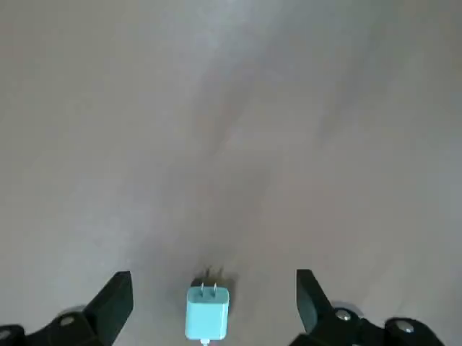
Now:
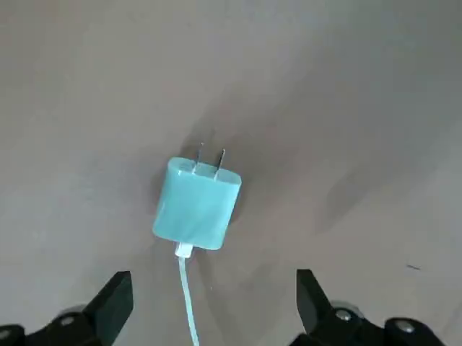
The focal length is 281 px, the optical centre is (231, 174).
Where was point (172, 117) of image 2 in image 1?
[182, 266]
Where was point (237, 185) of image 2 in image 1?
[226, 303]
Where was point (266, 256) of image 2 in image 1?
[255, 328]
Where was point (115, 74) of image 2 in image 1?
[147, 252]
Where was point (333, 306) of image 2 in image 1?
on the gripper
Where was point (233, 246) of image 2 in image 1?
[234, 326]
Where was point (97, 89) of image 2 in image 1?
[138, 261]
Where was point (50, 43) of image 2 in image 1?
[109, 245]
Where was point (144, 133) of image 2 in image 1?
[169, 278]
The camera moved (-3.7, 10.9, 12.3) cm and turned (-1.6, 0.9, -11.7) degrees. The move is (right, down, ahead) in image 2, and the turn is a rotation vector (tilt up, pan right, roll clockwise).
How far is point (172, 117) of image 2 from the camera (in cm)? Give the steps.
In image 1: (182, 266)
Lens distortion: small
With the camera's turn undone = (182, 266) rotated by (1.6, -0.9, 11.7) degrees = (161, 246)
Parallax in y = 246 - 117 = 129 px
Pixels from centre = 246 - 174 = 72 px
Depth = (focal length · move down - pixels from centre · move ahead) / parallax = (281 · 10.9 - 72 · 12.3) / 129 = (3062.9 - 885.6) / 129 = 2177.3 / 129 = 16.9 cm
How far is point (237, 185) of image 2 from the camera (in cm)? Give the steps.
In image 1: (226, 303)
Lens distortion: small
With the camera's turn undone = (226, 303) rotated by (1.6, -0.9, 11.7) degrees = (197, 290)
Parallax in y = 290 - 185 = 105 px
Pixels from centre = 290 - 174 = 116 px
Depth = (focal length · move down - pixels from centre · move ahead) / parallax = (281 · 10.9 - 116 · 12.3) / 105 = (3062.9 - 1426.8) / 105 = 1636.1 / 105 = 15.6 cm
